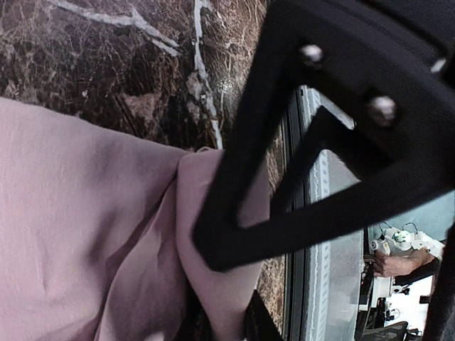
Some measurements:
Question: Gripper pointing at the pink cloth near 94,200 with under 3.6 cm of offset from its axis? Answer in JSON.
Answer: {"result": false}

